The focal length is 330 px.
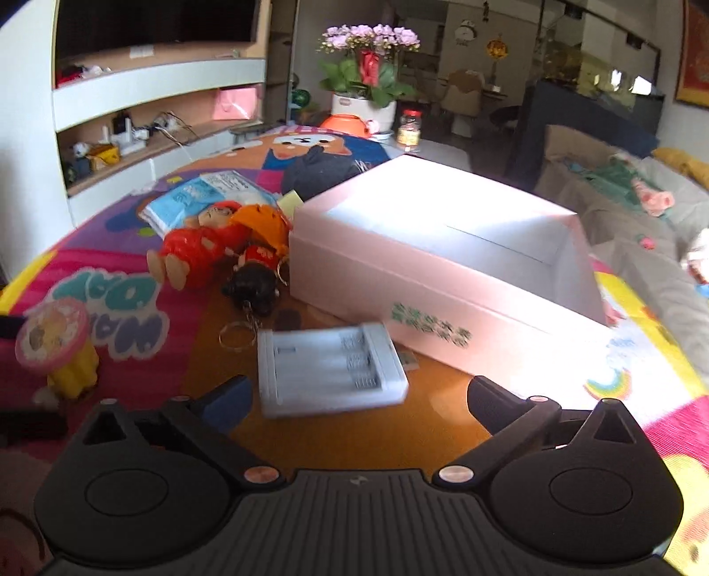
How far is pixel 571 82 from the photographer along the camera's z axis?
1.488 meters

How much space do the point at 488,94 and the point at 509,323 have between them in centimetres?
403.3

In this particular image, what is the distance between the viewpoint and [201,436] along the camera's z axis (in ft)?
0.221

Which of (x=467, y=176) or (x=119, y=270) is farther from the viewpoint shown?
(x=467, y=176)

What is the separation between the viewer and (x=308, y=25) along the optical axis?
233.3 cm

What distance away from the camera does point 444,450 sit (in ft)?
0.503

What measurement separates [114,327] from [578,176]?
163.1cm

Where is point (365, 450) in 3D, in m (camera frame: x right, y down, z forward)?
(0.003, 0.073, 0.150)

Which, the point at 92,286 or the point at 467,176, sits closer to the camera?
the point at 92,286

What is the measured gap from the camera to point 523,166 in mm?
1780

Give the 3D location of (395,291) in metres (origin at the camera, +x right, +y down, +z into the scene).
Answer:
(0.021, -0.005, 0.185)

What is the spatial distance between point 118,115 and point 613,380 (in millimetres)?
2201

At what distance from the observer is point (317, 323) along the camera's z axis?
0.214 metres

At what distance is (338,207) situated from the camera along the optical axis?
22.6 centimetres

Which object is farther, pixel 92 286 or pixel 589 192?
pixel 589 192

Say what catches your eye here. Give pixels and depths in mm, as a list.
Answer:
- white battery charger [330,370]: 168 mm

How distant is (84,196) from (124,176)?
9.97 inches

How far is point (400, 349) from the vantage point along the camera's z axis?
204mm
